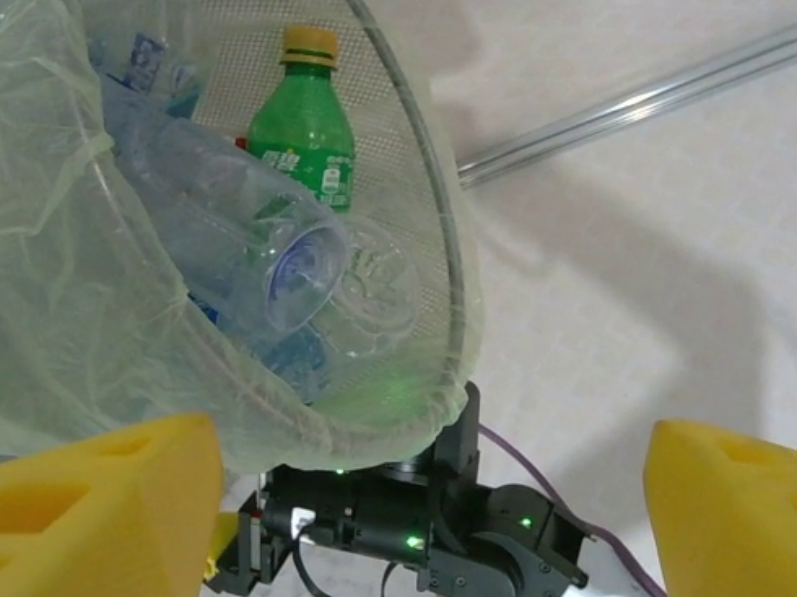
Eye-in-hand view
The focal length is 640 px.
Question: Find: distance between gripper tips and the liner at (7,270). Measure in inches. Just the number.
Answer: 5.2

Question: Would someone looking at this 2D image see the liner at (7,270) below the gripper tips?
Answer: no

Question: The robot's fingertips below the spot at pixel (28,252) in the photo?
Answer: yes

